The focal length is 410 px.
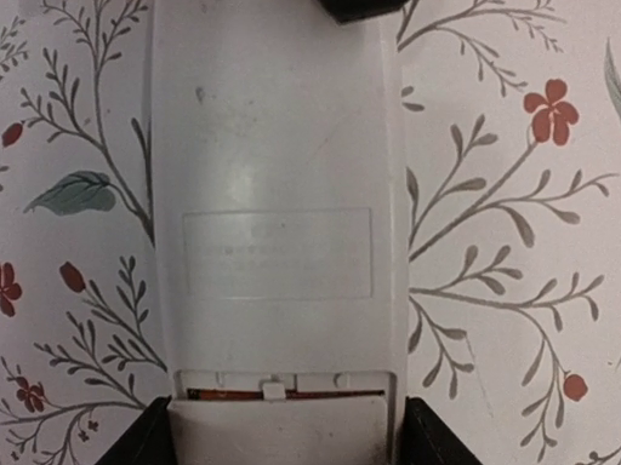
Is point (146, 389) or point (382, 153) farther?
point (146, 389)

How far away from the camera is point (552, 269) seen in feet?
0.320

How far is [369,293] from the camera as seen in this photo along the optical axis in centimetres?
8.1

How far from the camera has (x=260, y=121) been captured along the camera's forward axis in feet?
0.256

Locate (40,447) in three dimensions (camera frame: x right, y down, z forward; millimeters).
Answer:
(-89, 75, 106)

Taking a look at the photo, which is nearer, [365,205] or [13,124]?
[365,205]

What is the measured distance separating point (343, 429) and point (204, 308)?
4.0cm

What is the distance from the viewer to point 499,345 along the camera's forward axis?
9.9 centimetres

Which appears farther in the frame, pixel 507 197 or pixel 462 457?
pixel 507 197

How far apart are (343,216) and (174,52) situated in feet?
0.162

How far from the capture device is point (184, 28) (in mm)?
78

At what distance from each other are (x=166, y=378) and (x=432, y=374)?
70 mm

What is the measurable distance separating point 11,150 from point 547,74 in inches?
6.22

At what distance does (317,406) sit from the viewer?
0.270 feet

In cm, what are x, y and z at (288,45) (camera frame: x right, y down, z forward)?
(-0.4, -3.7, 7.6)

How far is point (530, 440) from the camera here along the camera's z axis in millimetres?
100

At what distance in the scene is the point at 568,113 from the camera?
0.312 feet

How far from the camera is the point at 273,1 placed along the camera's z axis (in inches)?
2.98

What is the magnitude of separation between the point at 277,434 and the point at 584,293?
88 millimetres

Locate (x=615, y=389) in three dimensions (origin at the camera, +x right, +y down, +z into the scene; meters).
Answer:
(0.094, 0.049, 0.098)
